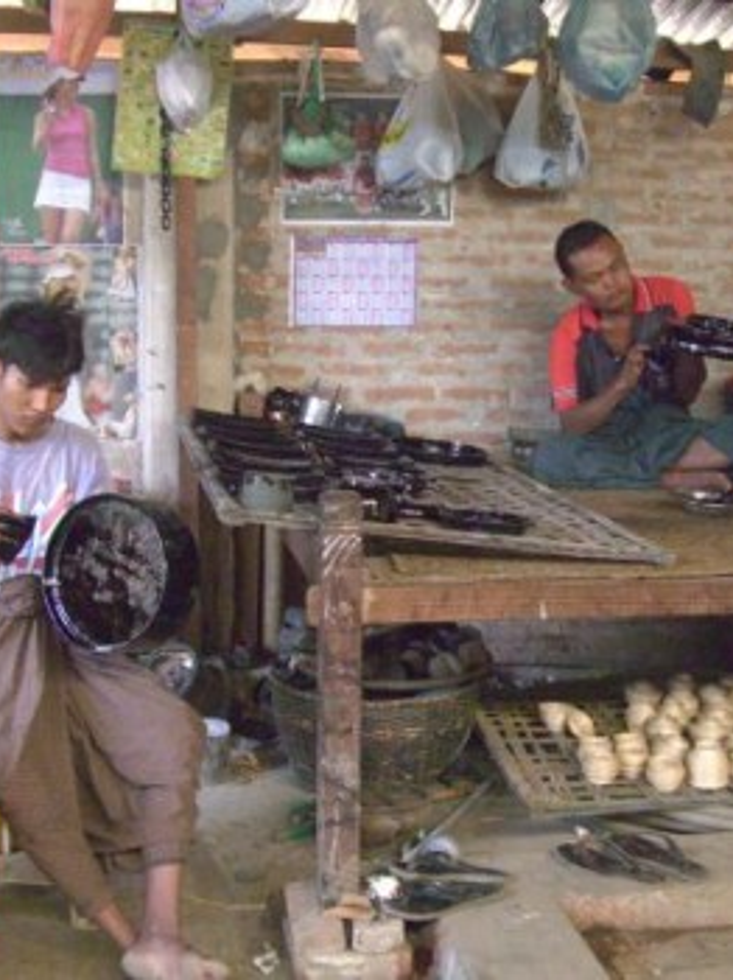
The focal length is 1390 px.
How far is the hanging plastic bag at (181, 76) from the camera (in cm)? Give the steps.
Edge pixels: (182, 34), (182, 131)
Real span ~ 36.4 cm
Span in the image = 131 - 34 = 97 px
Depth = focal length * real span / span in the image = 1390 * 36.4 / 97 = 521.6 cm
